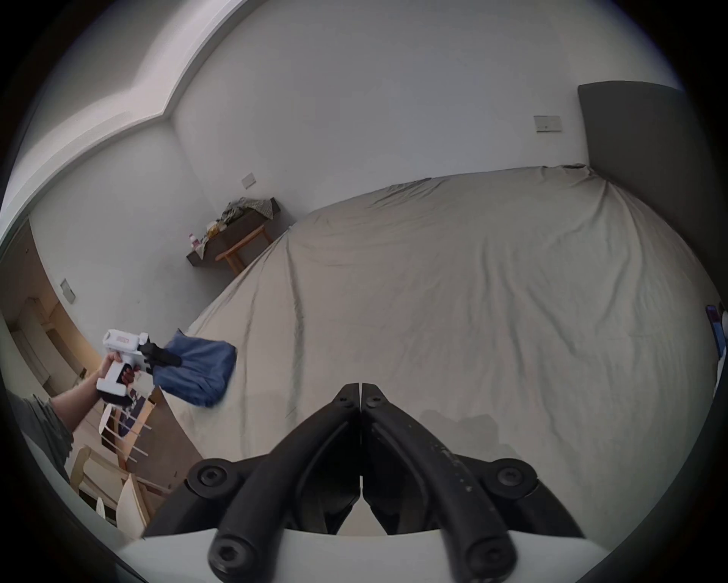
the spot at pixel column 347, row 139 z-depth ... 1.14 metres.
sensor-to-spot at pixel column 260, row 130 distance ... 1.21 metres.
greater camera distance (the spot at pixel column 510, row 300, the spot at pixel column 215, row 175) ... The spot at pixel column 215, row 175.
